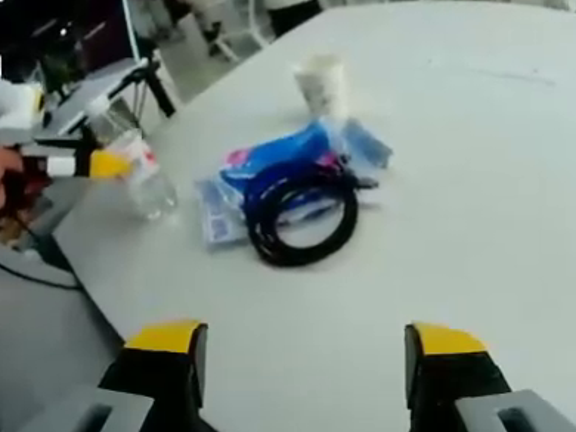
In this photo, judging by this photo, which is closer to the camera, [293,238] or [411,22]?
[293,238]

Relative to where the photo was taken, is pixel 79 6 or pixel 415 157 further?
pixel 79 6

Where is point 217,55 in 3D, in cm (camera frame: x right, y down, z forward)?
(-93.5, -206.8, 360.3)

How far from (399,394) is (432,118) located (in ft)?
1.05

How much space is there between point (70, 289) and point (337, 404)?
359 millimetres

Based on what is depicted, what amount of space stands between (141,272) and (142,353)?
0.906ft

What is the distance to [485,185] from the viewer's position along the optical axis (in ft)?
0.85

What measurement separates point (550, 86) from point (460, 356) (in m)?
0.48

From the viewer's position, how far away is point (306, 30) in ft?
2.74

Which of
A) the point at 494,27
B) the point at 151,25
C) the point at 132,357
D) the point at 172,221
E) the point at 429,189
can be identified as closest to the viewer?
the point at 132,357

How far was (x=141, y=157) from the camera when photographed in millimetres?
328

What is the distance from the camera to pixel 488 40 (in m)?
0.47

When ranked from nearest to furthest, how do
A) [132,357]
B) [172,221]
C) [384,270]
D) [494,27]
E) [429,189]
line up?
[132,357]
[384,270]
[429,189]
[172,221]
[494,27]

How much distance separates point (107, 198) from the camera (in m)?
0.49

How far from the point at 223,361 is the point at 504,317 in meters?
0.22

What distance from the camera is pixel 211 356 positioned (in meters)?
0.24

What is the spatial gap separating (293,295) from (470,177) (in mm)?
205

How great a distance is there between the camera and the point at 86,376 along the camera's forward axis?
0.793ft

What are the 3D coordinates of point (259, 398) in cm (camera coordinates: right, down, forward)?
(-2.2, 13.6, 20.2)

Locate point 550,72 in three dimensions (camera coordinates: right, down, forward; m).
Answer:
(0.434, -0.219, 0.337)

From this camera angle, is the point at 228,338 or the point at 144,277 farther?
the point at 144,277

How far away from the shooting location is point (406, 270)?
0.776 feet

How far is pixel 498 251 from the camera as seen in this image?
213 mm
